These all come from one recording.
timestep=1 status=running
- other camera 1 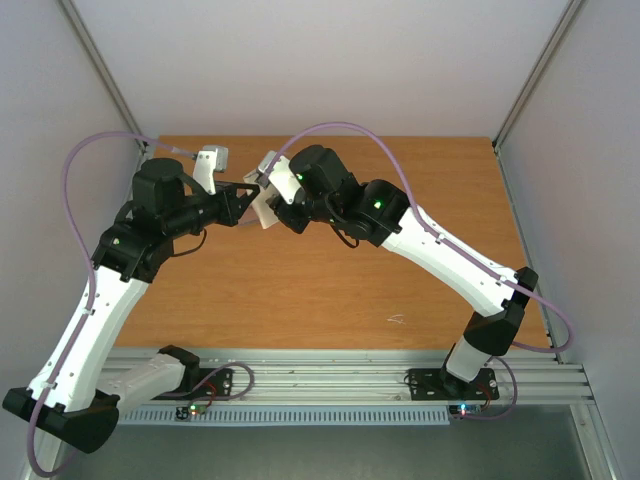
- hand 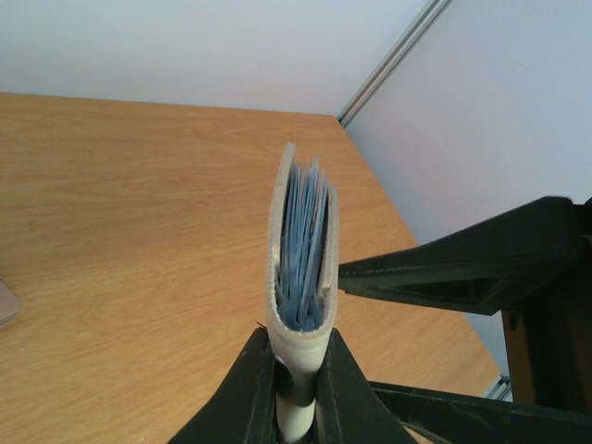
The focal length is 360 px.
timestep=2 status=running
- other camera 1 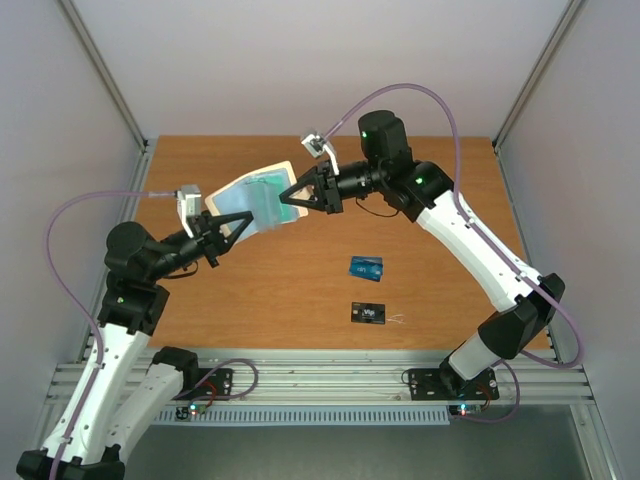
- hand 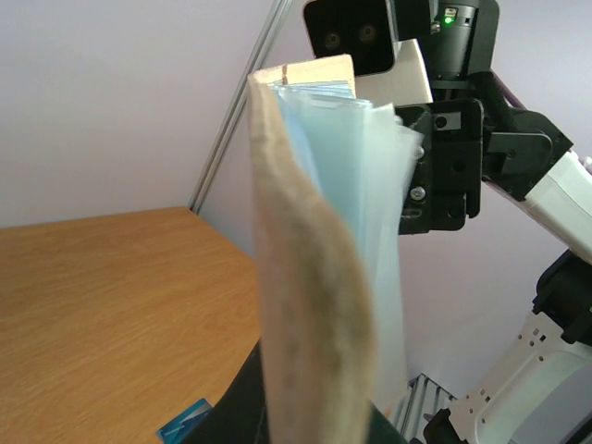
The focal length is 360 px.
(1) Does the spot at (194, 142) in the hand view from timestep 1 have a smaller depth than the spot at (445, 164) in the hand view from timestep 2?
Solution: no
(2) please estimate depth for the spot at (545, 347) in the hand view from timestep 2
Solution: approximately 414 millimeters
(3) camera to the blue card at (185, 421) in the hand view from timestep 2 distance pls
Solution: approximately 470 millimeters
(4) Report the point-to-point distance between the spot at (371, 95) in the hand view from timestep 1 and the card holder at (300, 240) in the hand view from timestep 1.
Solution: approximately 894 millimeters
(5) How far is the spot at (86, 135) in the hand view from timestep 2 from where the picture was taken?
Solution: approximately 649 millimeters
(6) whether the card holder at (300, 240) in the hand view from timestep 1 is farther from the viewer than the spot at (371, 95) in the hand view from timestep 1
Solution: no
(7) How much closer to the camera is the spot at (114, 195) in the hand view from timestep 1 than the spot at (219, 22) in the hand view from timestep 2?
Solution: 243 millimeters
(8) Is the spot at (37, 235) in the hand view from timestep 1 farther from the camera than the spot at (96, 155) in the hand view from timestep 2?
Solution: no
